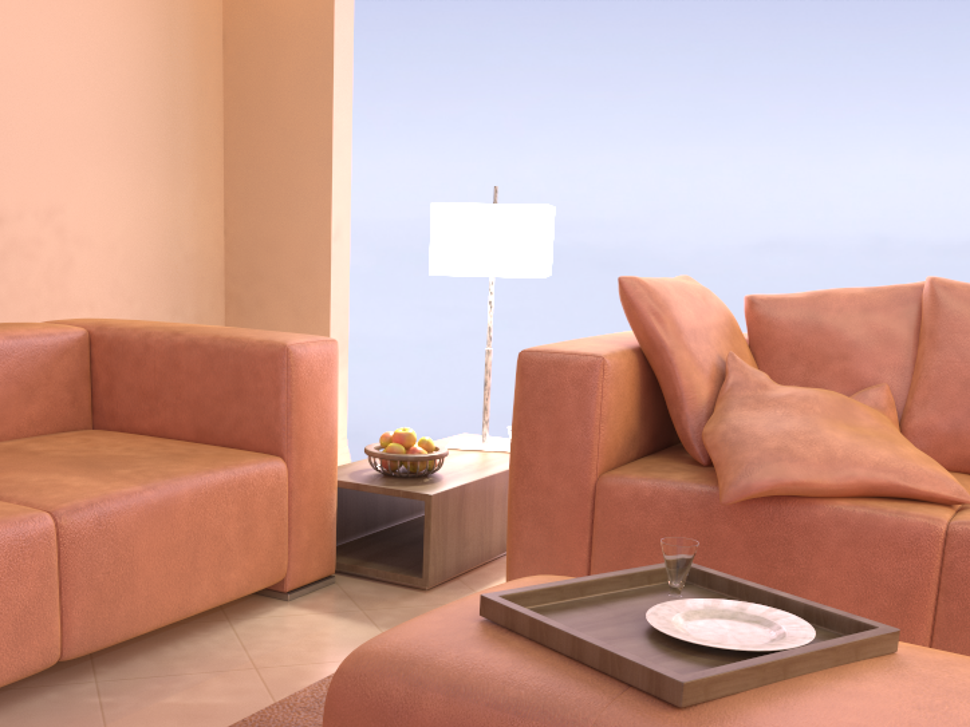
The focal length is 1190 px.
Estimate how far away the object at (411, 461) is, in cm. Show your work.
Opposite edges: (364, 451), (447, 456)
Real size ≈ 23.1 cm
Size in the image = √((447 − 364)² + (456 − 451)²) = 83 px
Distance from the camera = focal length × real size ÷ size in the image = 1190 × 23.1 ÷ 83 = 331.2 cm
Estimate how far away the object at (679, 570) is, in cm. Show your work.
Opposite edges: (694, 539), (676, 596)
Real size ≈ 9.8 cm
Size in the image = √((694 − 676)² + (596 − 539)²) = 60 px
Distance from the camera = focal length × real size ÷ size in the image = 1190 × 9.8 ÷ 60 = 194.4 cm
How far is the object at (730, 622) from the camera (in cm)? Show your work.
Opposite edges: (645, 614), (815, 635)
Real size ≈ 25.3 cm
Size in the image = √((815 − 645)² + (635 − 614)²) = 171 px
Distance from the camera = focal length × real size ÷ size in the image = 1190 × 25.3 ÷ 171 = 176.1 cm
